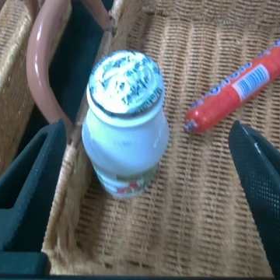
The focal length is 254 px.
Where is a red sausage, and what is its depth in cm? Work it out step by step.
Location: (246, 78)
Edges: (240, 67), (258, 91)
Size in pixels = √((258 − 240)² + (91 − 67)²) = 30 px
Actual size ≈ 2.9 cm
Depth = focal length × actual size / size in pixels = 254 × 2.9 / 30 = 24.6 cm
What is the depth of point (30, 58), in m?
0.146
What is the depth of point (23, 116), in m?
0.256
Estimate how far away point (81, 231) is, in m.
0.221
